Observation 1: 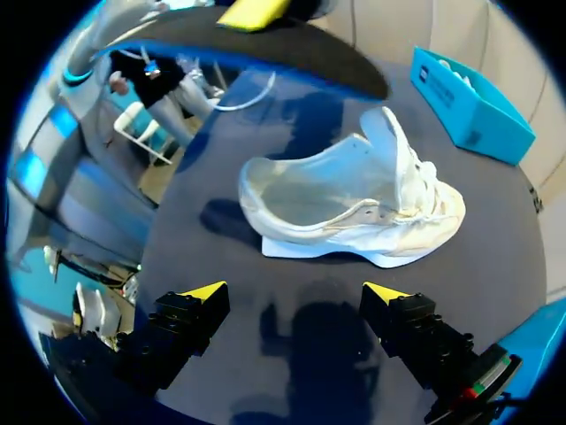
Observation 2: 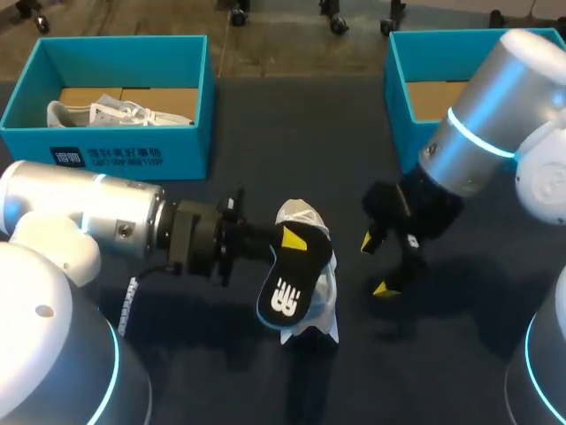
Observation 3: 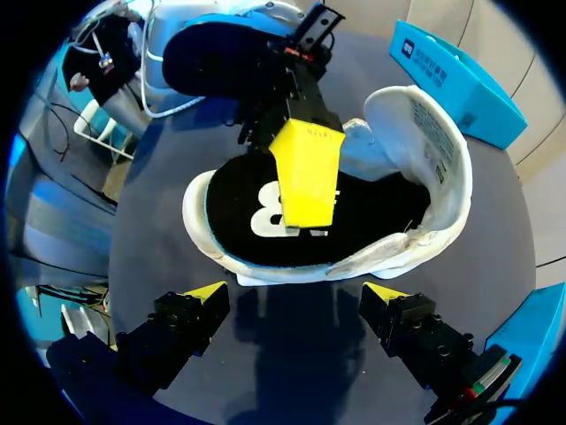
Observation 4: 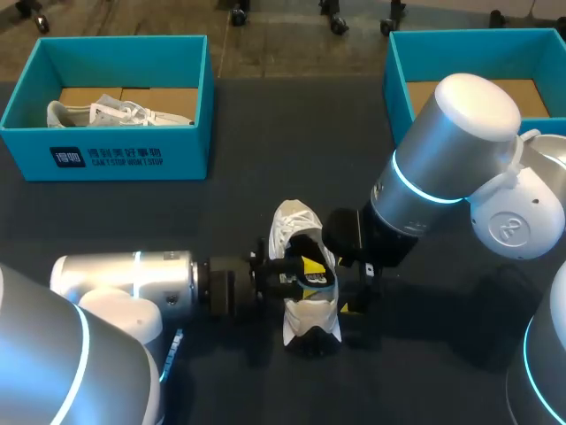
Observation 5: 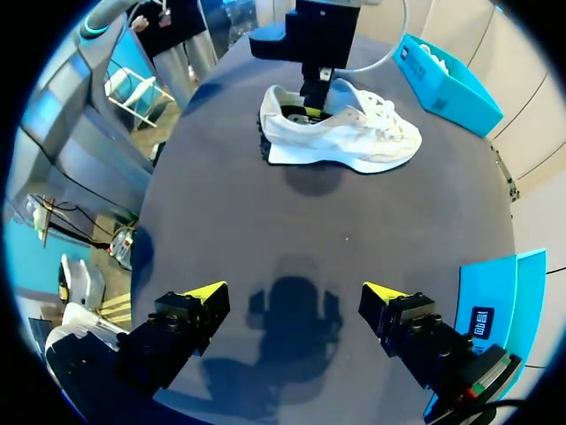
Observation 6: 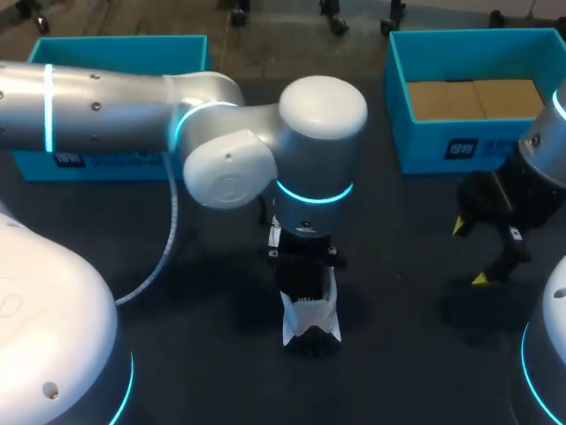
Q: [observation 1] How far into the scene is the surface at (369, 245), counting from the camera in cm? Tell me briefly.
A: I'd estimate 17.7 cm.
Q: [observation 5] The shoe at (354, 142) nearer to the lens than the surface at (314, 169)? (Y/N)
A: Y
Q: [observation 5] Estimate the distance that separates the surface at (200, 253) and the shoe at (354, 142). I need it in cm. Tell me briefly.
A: Best guess: 29.2 cm.
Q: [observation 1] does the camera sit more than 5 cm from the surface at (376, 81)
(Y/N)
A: Y
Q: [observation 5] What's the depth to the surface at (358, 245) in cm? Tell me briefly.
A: Somewhere near 26.6 cm.
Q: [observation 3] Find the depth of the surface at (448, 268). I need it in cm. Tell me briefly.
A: 17.7 cm from the camera.
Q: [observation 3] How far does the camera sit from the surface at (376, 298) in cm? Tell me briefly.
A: 9.1 cm.
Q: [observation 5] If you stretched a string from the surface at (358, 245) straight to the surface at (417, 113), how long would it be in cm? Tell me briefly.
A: approx 39.3 cm
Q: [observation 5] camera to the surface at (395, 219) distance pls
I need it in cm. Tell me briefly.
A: The camera is 27.5 cm from the surface at (395, 219).
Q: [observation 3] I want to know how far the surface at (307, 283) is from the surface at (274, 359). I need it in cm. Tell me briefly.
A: approx 9.5 cm
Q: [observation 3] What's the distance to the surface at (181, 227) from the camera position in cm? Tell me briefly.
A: It's 20.9 cm away.
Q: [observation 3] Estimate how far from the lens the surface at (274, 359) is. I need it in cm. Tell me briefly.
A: It's roughly 15.9 cm from the lens.
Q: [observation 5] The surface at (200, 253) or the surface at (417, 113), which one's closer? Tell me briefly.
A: The surface at (200, 253), it seems.
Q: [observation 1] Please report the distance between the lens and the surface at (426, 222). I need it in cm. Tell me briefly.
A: That's 16.5 cm.
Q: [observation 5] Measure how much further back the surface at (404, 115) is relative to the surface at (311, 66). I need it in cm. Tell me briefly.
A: By about 18.7 cm.
